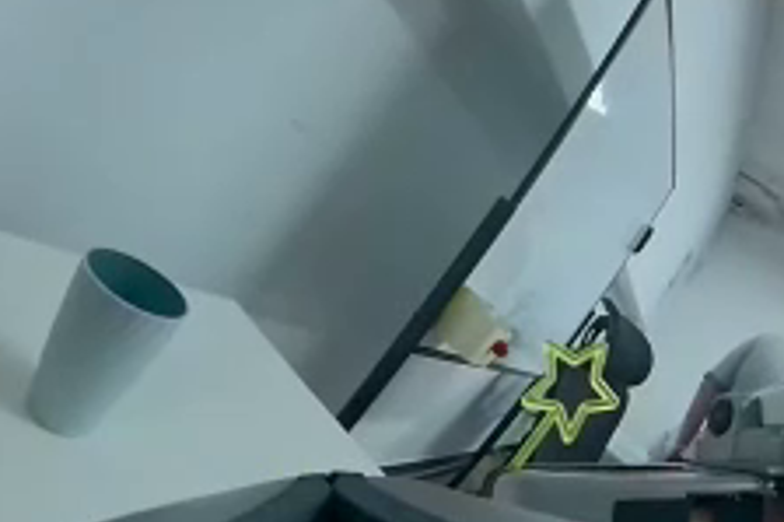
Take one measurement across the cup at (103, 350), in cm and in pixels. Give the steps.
True size: about 6.8 cm
Edge pixels: (53, 320), (143, 374)
Size in the image = sqrt((143 - 53)^2 + (374 - 320)^2) = 105 px
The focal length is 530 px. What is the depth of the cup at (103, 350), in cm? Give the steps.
Distance = focal length * true size / size in the image = 530 * 6.8 / 105 = 34.3 cm
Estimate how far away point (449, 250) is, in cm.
152.9
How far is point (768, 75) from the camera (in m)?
2.686
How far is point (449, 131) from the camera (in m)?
1.229
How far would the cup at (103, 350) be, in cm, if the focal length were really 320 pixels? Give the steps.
Distance = focal length * true size / size in the image = 320 * 6.8 / 105 = 20.7 cm
